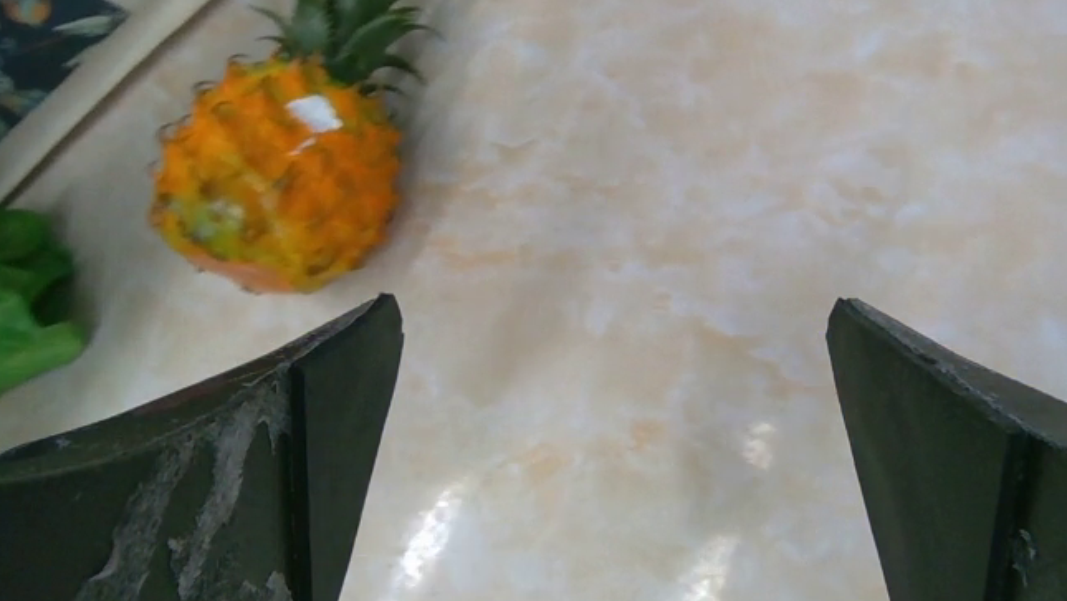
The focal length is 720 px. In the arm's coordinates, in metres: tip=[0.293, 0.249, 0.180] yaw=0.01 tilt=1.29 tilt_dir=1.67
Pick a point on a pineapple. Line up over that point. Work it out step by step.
Pineapple: at (275, 202)
Going straight down, the gripper lands at: (741, 417)
Gap right in the picture ≈ -0.172 m
Gap up in the picture ≈ 0.081 m
Picture right, in the arm's axes = (cos(yaw), sin(yaw)) = (cos(0.01), sin(0.01)) = (1.000, 0.010)
Picture up, in the arm's axes = (-sin(yaw), cos(yaw)) = (-0.010, 1.000)
Move = gap right * picture right + gap up * picture up = -0.172 * (1.000, 0.010) + 0.081 * (-0.010, 1.000) = (-0.173, 0.079) m
Target = tip + move = (0.293, 0.249) + (-0.173, 0.079) = (0.120, 0.328) m
Distance to move = sqrt((-0.173)^2 + 0.079^2) = 0.190 m
Lined up already (within 0.02 m)? 0.190 >= 0.02, so no
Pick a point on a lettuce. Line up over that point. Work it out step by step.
Lettuce: at (7, 336)
Going straight down, the gripper lands at: (741, 417)
Gap right in the picture ≈ -0.372 m
Gap up in the picture ≈ 0.049 m
Picture right, in the arm's axes = (cos(yaw), sin(yaw)) = (cos(0.01), sin(0.01)) = (1.000, 0.010)
Picture up, in the arm's axes = (-sin(yaw), cos(yaw)) = (-0.010, 1.000)
Move = gap right * picture right + gap up * picture up = -0.372 * (1.000, 0.010) + 0.049 * (-0.010, 1.000) = (-0.372, 0.045) m
Target = tip + move = (0.293, 0.249) + (-0.372, 0.045) = (-0.079, 0.294) m
Distance to move = sqrt((-0.372)^2 + 0.045^2) = 0.375 m
Lined up already (within 0.02 m)? 0.375 >= 0.02, so no
